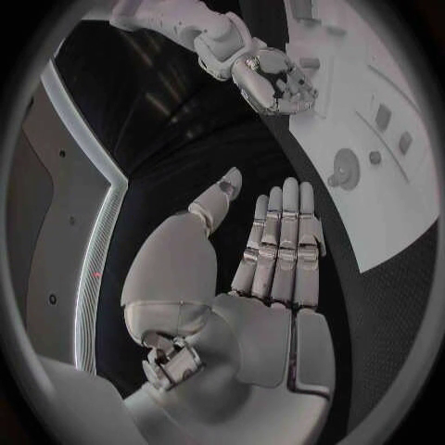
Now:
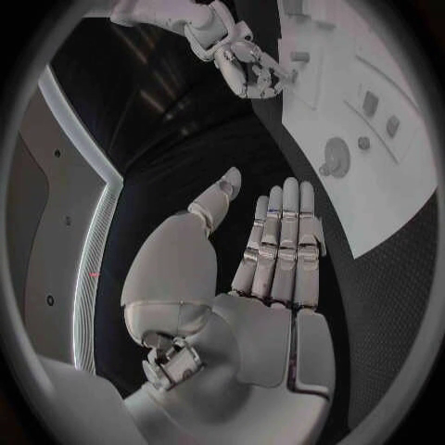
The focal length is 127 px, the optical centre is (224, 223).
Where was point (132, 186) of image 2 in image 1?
[136, 188]
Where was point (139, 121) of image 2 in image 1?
[144, 124]
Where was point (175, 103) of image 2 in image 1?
[181, 106]
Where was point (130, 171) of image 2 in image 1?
[135, 172]
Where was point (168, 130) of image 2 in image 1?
[173, 133]
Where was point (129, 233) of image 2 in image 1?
[133, 234]
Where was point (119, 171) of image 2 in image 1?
[124, 172]
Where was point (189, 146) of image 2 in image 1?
[194, 150]
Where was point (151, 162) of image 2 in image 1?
[156, 165]
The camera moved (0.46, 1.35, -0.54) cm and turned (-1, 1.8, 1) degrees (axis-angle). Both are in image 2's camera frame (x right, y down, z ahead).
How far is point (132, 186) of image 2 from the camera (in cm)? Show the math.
Match in image 1: (136, 188)
Lens distortion: too large to triangulate
Depth by eye ≈ 157.8 cm
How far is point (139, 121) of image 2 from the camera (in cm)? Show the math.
Match in image 1: (144, 124)
Lens distortion: too large to triangulate
Depth by eye ≈ 112.8 cm
